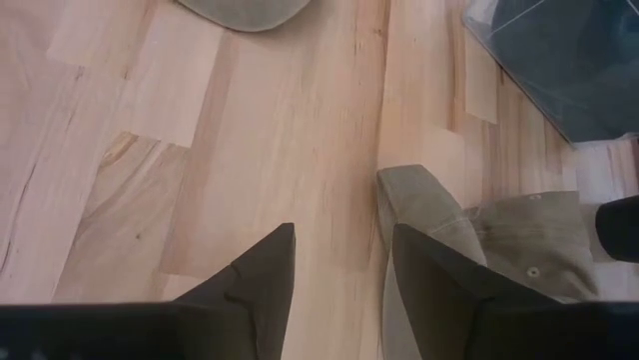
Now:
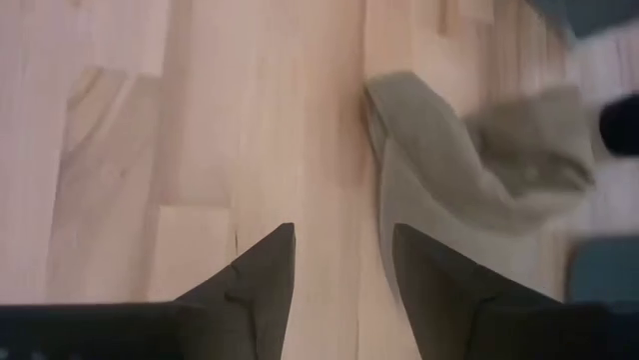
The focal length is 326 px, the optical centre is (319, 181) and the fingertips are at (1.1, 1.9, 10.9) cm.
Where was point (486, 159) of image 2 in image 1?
[489, 252]
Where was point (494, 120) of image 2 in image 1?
[496, 213]
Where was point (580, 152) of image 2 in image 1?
[579, 255]
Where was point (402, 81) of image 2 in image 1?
[411, 170]
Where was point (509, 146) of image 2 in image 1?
[511, 242]
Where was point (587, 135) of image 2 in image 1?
[585, 237]
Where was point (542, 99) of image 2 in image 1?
[542, 199]
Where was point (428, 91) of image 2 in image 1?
[435, 181]
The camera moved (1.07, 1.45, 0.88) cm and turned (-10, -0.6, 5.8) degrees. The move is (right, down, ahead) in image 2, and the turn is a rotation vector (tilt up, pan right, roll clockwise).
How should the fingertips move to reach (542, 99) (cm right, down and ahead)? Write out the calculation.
Match in image 1: (542, 199)
Lens distortion: small, but the shift is too small to rely on once the turn is undone
Estimated depth ≈ 24.3 cm
Right of the camera ≈ 16.9 cm
Down from the camera ≈ -6.2 cm
Offset = (right, down, depth) - fingertips = (16.9, -6.2, 24.3) - (1.1, 1.9, 10.9) = (15.8, -8.1, 13.4) cm
Between the fingers? no
